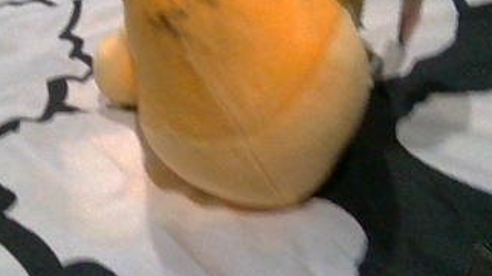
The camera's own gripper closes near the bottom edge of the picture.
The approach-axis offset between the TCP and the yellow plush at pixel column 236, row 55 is 12.5cm.
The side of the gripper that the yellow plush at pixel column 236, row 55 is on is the right.
